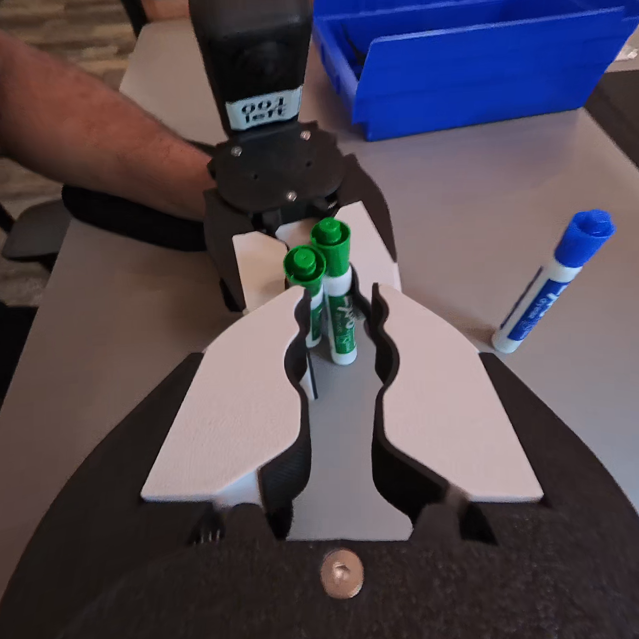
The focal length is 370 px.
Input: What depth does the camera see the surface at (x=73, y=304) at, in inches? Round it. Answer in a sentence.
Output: From the viewpoint of this photo, the surface at (x=73, y=304) is 12 in away.
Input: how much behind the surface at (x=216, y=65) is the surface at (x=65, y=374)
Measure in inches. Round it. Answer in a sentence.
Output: Compared with the surface at (x=216, y=65), the surface at (x=65, y=374) is farther from the lens by 5 in.
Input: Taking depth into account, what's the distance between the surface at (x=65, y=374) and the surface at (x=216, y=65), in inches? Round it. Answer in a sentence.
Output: From the surface at (x=65, y=374) to the surface at (x=216, y=65) it is 9 in.
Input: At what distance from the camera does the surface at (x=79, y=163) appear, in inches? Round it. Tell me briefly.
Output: The depth of the surface at (x=79, y=163) is 13 in.
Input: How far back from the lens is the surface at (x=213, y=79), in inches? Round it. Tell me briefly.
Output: The surface at (x=213, y=79) sits 6 in from the camera.
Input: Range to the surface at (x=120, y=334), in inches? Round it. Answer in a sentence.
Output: The estimated depth of the surface at (x=120, y=334) from the camera is 11 in.
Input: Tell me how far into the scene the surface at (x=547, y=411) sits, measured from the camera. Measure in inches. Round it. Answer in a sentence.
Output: Looking through the camera, the surface at (x=547, y=411) is about 3 in away.
